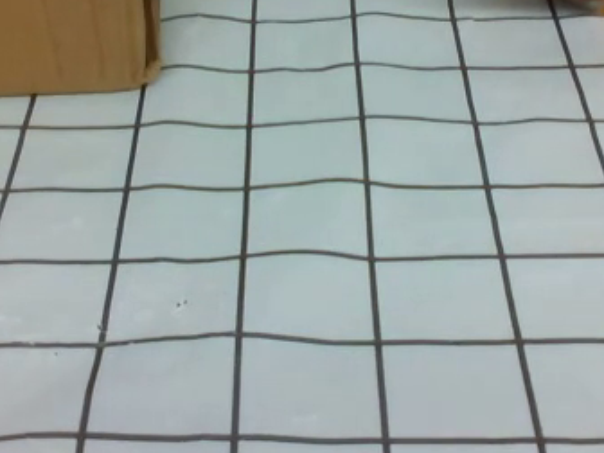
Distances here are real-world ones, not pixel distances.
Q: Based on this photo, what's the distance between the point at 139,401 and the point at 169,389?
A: ~1.1 centimeters
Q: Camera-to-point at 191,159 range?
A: ~45.7 centimeters
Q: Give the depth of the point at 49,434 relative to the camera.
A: ~35.8 centimeters
